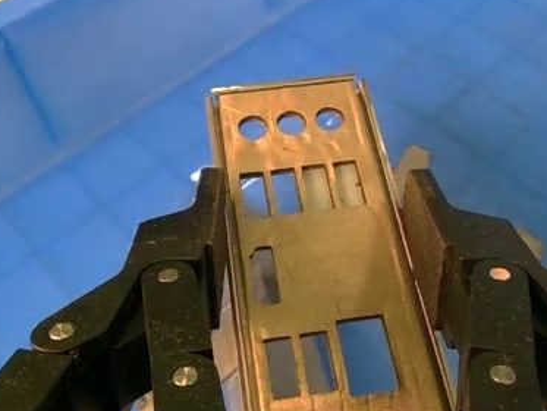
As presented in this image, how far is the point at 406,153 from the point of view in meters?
0.249

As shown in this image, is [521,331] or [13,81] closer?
[521,331]

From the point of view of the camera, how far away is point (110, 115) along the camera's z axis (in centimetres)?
26.0

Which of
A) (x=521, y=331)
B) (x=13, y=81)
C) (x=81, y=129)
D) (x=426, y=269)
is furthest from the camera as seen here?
(x=81, y=129)

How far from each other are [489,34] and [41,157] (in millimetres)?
202

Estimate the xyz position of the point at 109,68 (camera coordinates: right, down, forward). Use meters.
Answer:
(-0.064, -0.053, 0.245)

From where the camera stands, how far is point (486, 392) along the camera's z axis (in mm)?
94

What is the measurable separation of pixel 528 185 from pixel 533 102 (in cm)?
4.4

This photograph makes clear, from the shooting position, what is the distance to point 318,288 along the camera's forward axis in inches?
6.15

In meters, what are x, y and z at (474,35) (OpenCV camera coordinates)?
(0.092, -0.078, 0.289)

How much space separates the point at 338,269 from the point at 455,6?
0.195m

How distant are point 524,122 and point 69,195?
18.2cm

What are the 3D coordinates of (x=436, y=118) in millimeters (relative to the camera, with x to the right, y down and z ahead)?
(66, -36, 260)

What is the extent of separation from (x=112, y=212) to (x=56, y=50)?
0.203ft

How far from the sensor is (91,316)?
0.111m

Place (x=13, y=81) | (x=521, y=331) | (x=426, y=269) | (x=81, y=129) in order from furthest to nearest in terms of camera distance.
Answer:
(x=81, y=129), (x=13, y=81), (x=426, y=269), (x=521, y=331)

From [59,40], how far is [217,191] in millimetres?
107

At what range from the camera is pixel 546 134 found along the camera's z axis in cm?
25.2

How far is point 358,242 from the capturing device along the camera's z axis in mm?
162

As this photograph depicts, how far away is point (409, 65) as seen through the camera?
0.913ft

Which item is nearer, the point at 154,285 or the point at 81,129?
the point at 154,285

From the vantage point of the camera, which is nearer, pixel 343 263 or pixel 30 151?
pixel 343 263

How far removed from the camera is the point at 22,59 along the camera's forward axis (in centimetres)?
21.7
